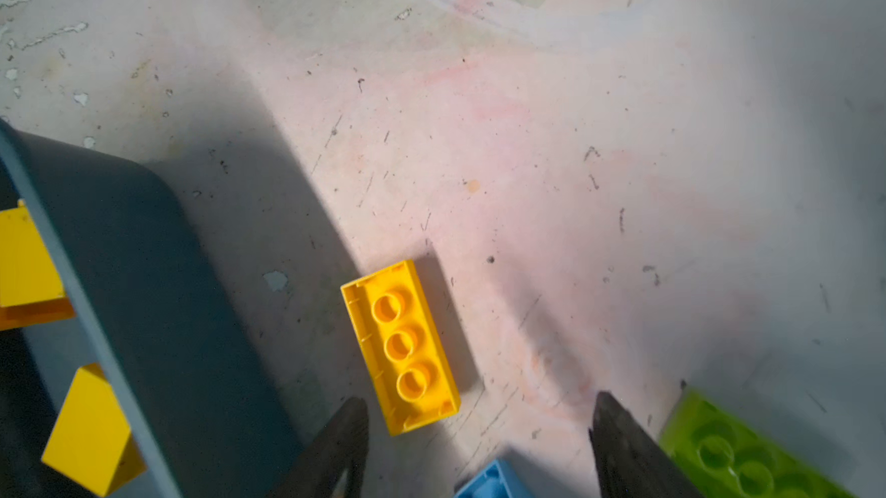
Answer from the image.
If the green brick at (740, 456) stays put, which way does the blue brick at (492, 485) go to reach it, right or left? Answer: right
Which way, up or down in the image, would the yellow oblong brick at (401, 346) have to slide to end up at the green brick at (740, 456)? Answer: down
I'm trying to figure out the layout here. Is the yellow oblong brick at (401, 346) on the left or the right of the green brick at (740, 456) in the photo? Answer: left
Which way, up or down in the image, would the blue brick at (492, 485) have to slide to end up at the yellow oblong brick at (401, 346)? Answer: up
